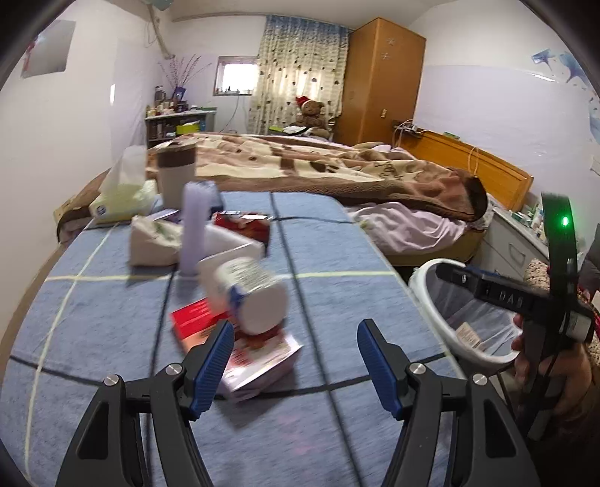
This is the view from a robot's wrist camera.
I need the actual distance from the blue checked tablecloth at (337, 262) to the brown blanket at (319, 164), not the on-screen one. [meters] Answer: I get 0.750 metres.
What distance is there between the crumpled bag at (153, 244) and the beige canister at (176, 175)? [meters] Answer: Roughly 0.184 metres in a straight line.
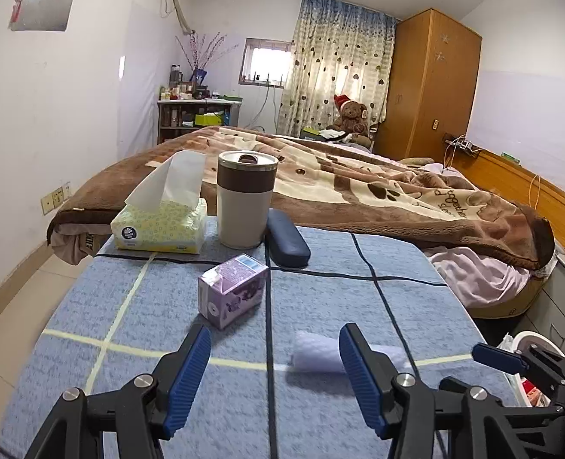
I need the actual distance from the yellow tissue pack at (160, 229) to the surface at (428, 408), not the on-screen one. [meters] Answer: I get 0.349 metres.
What distance is there between the surface at (414, 204) and the surface at (470, 92)? [meters] Answer: Roughly 1.700 metres in a straight line.
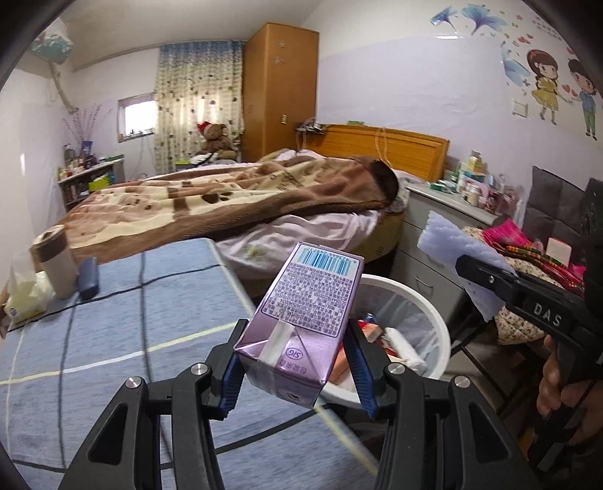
I need the actual distance from the foam at (456, 245) to the blue plaid tablecloth at (113, 339), not the on-screen one. [meters] Answer: I get 0.413 metres.
What distance is there between the surface at (260, 145) and the purple drink carton at (307, 302)? [meters] Answer: Roughly 2.187 metres in a straight line.
